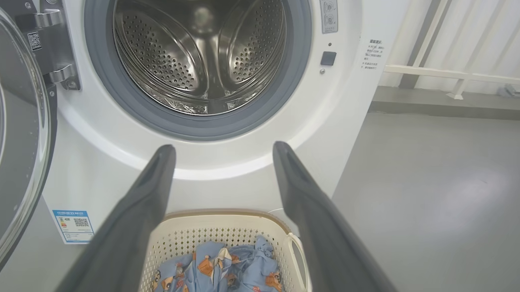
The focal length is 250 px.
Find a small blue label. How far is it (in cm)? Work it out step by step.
Location: (73, 221)
Opposite edges: (58, 226), (92, 226)
Size in pixels = 92 - 58 = 34 px
Physical size ≈ 7.0 cm
Distance from the camera = focal length · physical size / size in pixels = 250 · 7.0 / 34 = 51.5 cm
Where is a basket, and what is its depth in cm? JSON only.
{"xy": [232, 227], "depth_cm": 53.7}
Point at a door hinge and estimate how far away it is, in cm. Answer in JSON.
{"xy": [42, 26], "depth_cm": 30.2}
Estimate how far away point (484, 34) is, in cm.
138.9
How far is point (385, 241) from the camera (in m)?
0.655
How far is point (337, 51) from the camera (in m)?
0.400
